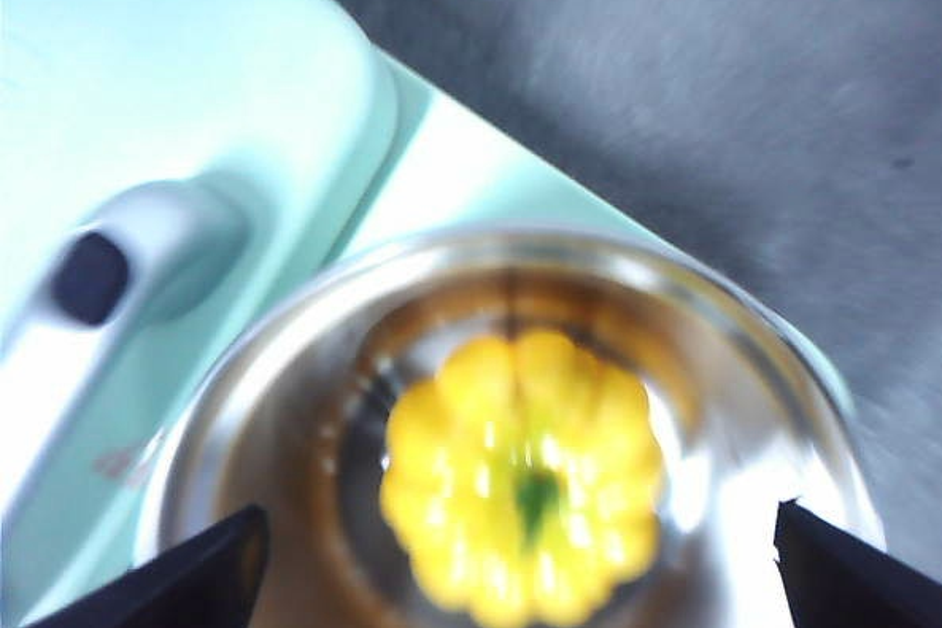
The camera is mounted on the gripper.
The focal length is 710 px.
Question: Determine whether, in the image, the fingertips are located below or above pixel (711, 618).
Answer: Above.

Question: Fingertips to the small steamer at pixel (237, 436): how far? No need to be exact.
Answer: About 72 mm.

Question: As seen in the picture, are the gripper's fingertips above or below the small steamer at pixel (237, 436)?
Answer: Below.

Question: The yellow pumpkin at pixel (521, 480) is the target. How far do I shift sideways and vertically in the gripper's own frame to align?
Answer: Left by 1 mm; down by 24 mm.

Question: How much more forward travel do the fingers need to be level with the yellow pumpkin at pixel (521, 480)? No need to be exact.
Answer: About 56 mm.

